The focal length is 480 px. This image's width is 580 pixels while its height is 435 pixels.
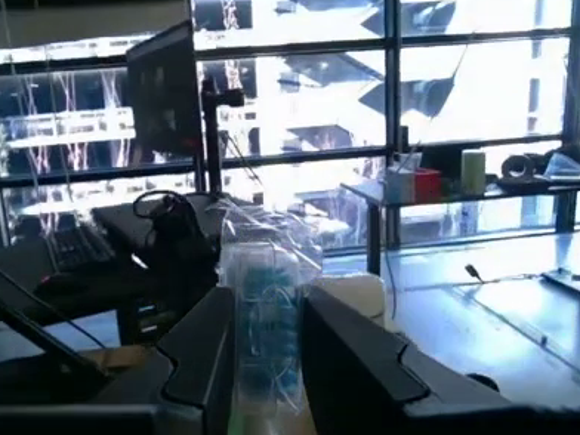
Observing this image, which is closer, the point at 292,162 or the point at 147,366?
the point at 147,366

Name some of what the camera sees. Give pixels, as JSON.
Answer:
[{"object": "clear wrapper", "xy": [259, 342]}]

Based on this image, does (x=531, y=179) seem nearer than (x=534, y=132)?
Yes

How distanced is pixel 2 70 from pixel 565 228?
168.69 inches

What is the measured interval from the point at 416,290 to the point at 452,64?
5.653ft

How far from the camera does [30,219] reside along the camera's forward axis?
3.222 metres

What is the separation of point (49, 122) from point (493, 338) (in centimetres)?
302.2

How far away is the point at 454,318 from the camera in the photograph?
2832mm

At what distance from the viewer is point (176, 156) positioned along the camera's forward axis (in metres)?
1.252

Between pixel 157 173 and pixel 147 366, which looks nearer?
pixel 147 366

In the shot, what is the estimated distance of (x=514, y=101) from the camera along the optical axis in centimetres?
387.4

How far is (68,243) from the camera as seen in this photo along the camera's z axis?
1261mm

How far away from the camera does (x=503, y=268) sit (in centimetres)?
347.7

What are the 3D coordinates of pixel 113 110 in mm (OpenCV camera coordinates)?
(-1218, -740, 3171)

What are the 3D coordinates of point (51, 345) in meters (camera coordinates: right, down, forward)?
(-0.368, 0.198, 0.694)

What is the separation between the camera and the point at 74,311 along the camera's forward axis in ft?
3.170

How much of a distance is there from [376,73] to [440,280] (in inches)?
61.08

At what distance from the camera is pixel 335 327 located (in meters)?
0.083
